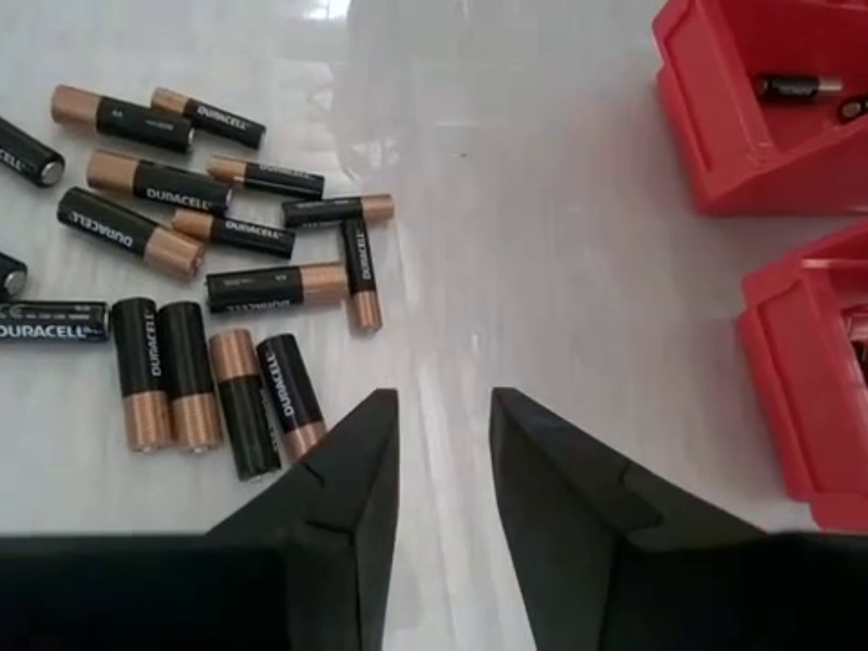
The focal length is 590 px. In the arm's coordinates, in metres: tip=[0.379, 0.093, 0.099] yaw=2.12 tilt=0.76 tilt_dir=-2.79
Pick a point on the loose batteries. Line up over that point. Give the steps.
Loose batteries: at (158, 235)
Spot straight below the gripper: (365, 482)
Error right in the image ≈ -0.074 m
Error up in the image ≈ 0.076 m
Image right, in the arm's axes = (cos(yaw), sin(yaw)) = (cos(2.12), sin(2.12)) = (-0.522, 0.853)
Image up, in the arm's axes = (-sin(yaw), cos(yaw)) = (-0.853, -0.522)
Move = error right × image right + error up × image up = -0.074 × (-0.522, 0.853) + 0.076 × (-0.853, -0.522) = (-0.026, -0.103) m
New position = tip + move = (0.379, 0.093) + (-0.026, -0.103) = (0.353, -0.010) m
Length of the move = √((-0.026)² + (-0.103)²) = 0.106 m
Already lined up (within 0.02 m)? 0.106 ≥ 0.02, so no
